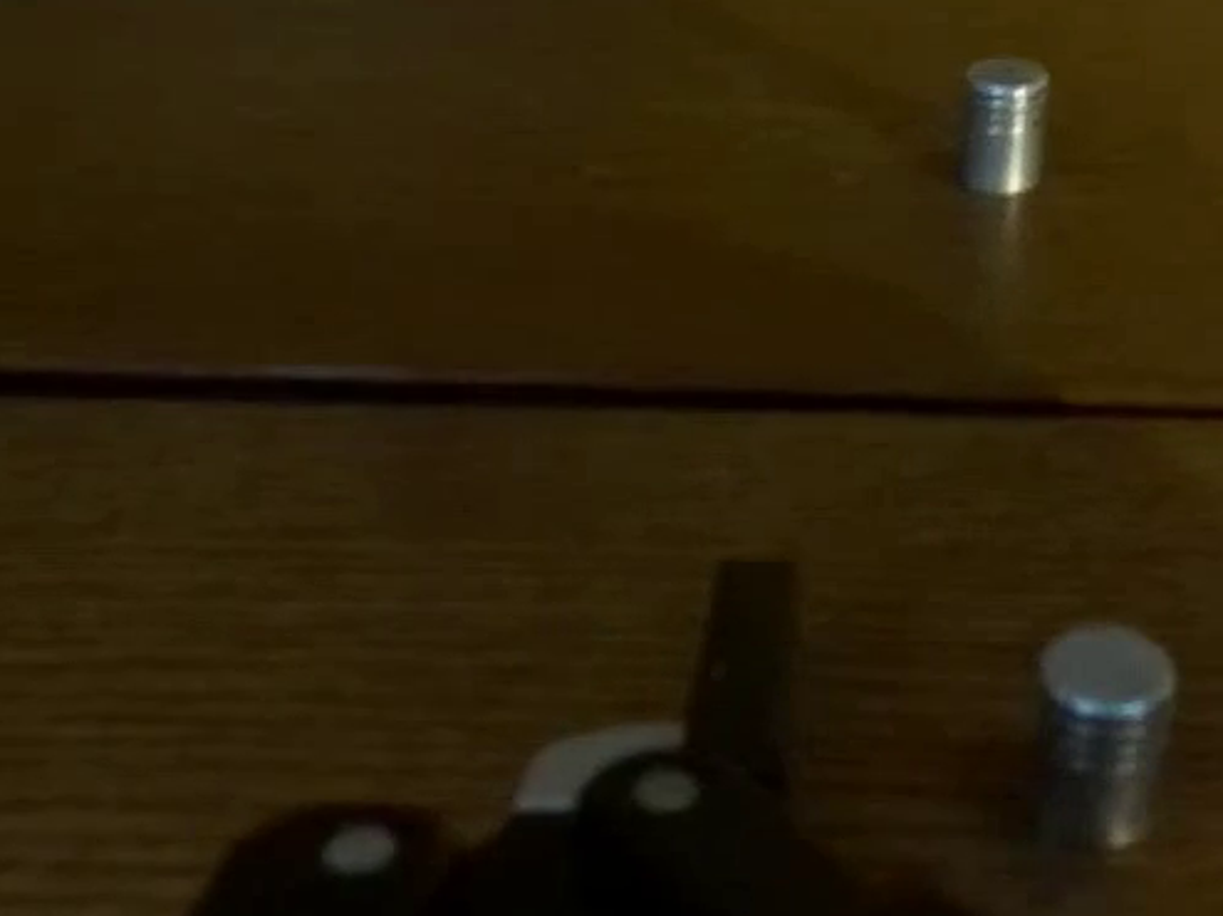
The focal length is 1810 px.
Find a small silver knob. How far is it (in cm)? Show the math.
Location: (1105, 741)
Endpoints: (1106, 622), (1106, 852)
Apparent size = 852 - 622 = 230 px
Real size ≈ 2.0 cm
Distance from the camera = focal length · real size / apparent size = 1810 · 2.0 / 230 = 15.7 cm
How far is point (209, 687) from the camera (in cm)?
17.2
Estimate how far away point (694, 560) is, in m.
0.189
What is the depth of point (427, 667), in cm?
17.5
